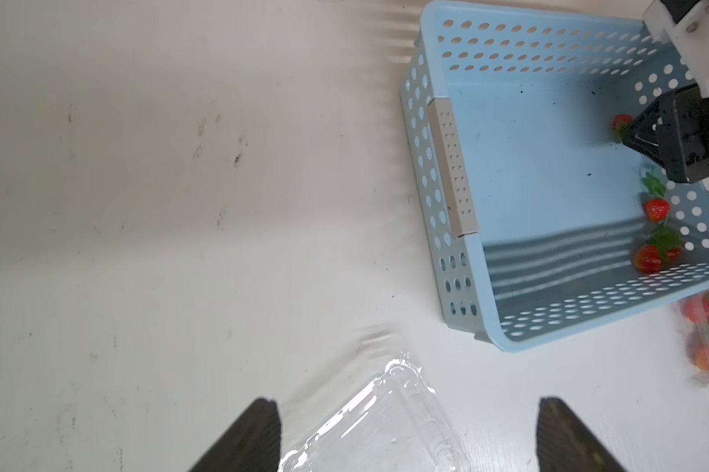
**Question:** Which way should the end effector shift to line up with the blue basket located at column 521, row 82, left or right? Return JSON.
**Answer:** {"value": "right"}

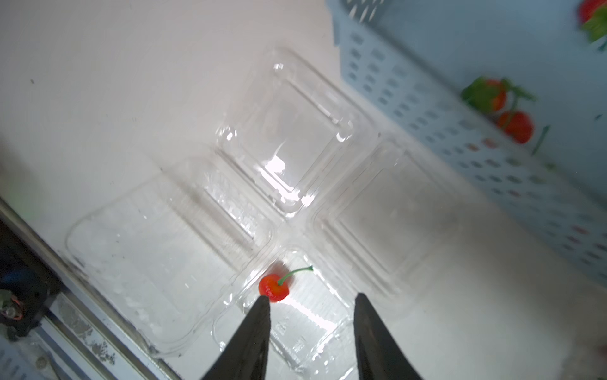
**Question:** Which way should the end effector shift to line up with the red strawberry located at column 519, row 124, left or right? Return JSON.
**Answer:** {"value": "right"}

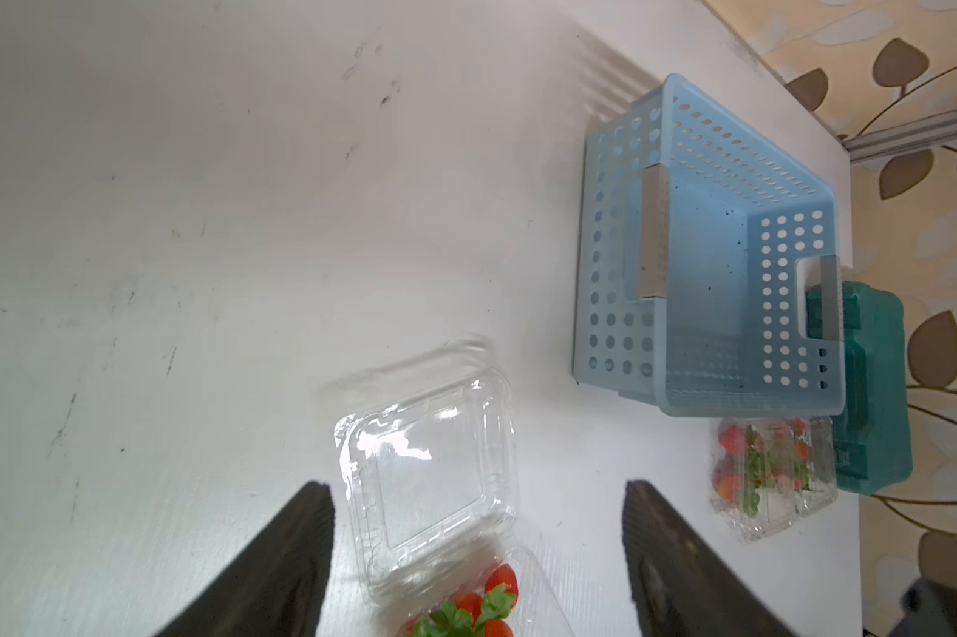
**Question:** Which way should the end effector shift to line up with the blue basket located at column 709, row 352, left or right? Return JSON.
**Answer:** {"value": "right"}

